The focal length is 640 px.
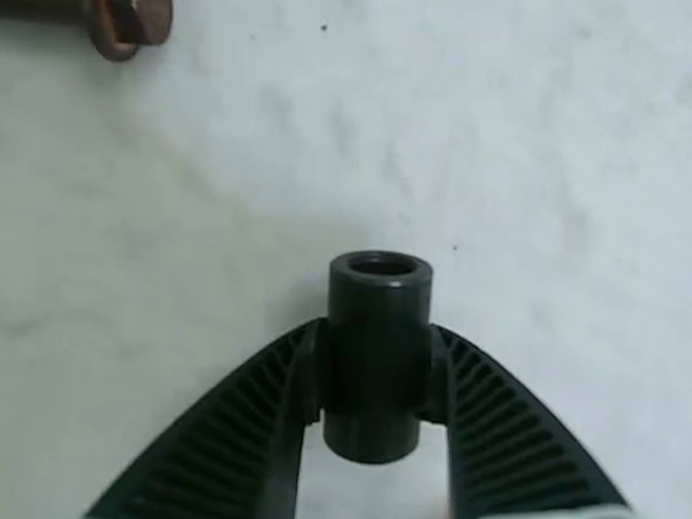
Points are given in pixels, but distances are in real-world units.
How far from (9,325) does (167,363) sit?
0.114 ft

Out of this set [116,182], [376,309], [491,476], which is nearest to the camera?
[491,476]

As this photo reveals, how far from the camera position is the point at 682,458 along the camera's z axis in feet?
0.44

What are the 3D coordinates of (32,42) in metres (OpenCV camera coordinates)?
(-0.064, -0.045, 0.137)

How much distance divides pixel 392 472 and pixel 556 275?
0.06m

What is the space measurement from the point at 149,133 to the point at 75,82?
0.02 m

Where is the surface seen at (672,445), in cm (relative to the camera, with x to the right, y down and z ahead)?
(7.0, 4.0, 13.5)

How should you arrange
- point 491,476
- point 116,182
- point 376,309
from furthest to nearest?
1. point 116,182
2. point 376,309
3. point 491,476

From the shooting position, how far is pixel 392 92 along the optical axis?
132mm

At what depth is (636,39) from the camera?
0.13 m

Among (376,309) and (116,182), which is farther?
(116,182)

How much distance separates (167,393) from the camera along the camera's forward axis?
14.3cm

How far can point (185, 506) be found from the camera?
3.39 inches

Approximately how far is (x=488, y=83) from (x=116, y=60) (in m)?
0.07

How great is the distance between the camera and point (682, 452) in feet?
0.44

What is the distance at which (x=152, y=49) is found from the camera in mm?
135

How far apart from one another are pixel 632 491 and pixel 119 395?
0.11 meters

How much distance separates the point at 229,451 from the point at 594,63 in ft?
0.33

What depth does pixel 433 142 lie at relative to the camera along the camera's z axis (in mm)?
132

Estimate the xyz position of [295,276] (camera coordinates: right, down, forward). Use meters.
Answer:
(-0.011, 0.004, 0.138)

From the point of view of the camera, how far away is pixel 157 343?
0.466 ft

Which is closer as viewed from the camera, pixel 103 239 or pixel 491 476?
pixel 491 476
